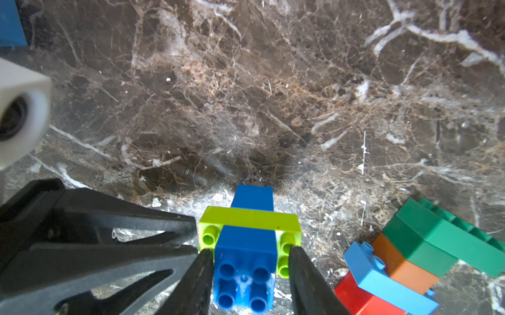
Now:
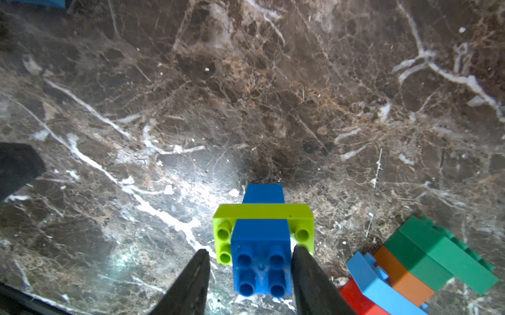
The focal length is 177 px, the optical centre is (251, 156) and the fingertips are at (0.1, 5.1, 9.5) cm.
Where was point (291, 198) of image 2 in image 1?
[275, 196]
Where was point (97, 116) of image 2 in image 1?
[78, 142]
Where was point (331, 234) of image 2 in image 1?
[323, 226]
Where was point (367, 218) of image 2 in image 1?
[360, 206]
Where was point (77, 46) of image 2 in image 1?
[47, 80]
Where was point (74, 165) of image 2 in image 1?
[68, 191]
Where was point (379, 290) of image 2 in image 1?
[375, 281]
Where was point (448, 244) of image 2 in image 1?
[448, 227]
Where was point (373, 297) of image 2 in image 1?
[370, 289]
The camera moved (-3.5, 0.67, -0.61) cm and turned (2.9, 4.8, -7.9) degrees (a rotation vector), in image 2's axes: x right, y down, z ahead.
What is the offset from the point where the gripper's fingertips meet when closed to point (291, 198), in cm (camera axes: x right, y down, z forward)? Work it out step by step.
In image 1: (275, 196)
Lens distortion: small
Corrected for the turn = (275, 196) rotated by (-2.9, -4.8, 7.9) degrees = (254, 207)
Shift in x = 254 - 291 = -37 px
Pixels from centre = 254 - 251 = 3 px
Depth = (focal length * move right - pixels from centre * move ahead) / shift = (177 * (-3.5) - 3 * (-0.61)) / (-37) = (-619.5 - (-1.83)) / (-37) = -617.67 / (-37) = 16.7 cm
Right of the camera ~ 3.7 cm
Down from the camera ~ 3.7 cm
From the fingertips = (right, down, depth) - fingertips = (3.7, 3.7, 16.7) - (0.1, 5.1, 9.5) = (3.6, -1.4, 7.2) cm
Is that point where the fingertips would close? no
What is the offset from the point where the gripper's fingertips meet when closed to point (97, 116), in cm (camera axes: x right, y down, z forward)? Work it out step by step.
In image 1: (78, 142)
Lens distortion: small
Corrected for the turn = (78, 142) rotated by (-2.9, -4.8, 7.9) degrees = (51, 123)
Shift in x = 51 - 97 = -46 px
Pixels from centre = 51 - 251 = -200 px
Depth = (focal length * move right - pixels from centre * move ahead) / shift = (177 * (-3.5) - (-200) * (-0.61)) / (-46) = (-619.5 - 122) / (-46) = -741.5 / (-46) = 16.1 cm
Right of the camera ~ -14.1 cm
Down from the camera ~ -3.4 cm
From the fingertips = (right, down, depth) - fingertips = (-14.1, -3.4, 16.1) - (0.1, 5.1, 9.5) = (-14.2, -8.5, 6.6) cm
Is that point where the fingertips would close? no
